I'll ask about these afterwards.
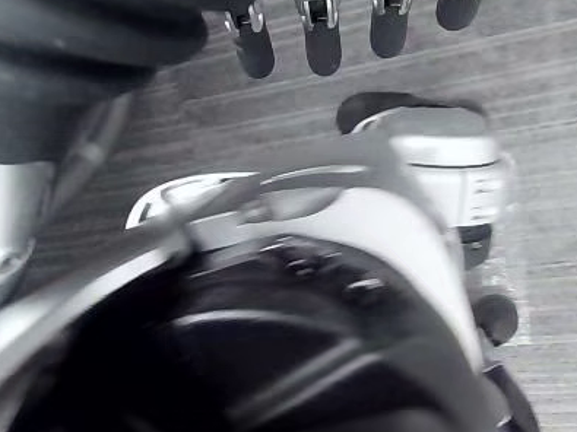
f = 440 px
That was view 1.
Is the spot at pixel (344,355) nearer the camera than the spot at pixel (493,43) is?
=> yes
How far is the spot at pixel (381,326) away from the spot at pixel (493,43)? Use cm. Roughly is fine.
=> 62 cm
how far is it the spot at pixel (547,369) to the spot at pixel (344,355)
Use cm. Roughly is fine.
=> approx 69 cm
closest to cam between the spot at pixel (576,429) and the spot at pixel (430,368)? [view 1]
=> The spot at pixel (430,368) is the nearer one.
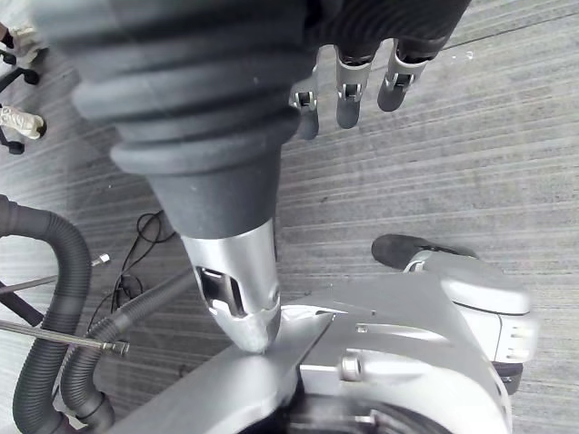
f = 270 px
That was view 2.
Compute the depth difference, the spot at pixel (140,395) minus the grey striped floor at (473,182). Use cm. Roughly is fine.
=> The spot at pixel (140,395) sits 25 cm further back.
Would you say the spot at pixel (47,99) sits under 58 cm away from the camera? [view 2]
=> no
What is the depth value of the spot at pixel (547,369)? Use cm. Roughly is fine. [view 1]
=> Roughly 66 cm from the viewpoint.
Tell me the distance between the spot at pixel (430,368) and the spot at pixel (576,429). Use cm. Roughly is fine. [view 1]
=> Approximately 73 cm.
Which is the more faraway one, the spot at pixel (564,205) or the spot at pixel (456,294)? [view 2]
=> The spot at pixel (564,205), by depth.
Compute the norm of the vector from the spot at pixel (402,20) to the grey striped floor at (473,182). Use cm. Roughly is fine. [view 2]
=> approx 63 cm
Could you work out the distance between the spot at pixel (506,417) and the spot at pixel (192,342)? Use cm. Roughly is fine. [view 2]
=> About 86 cm.
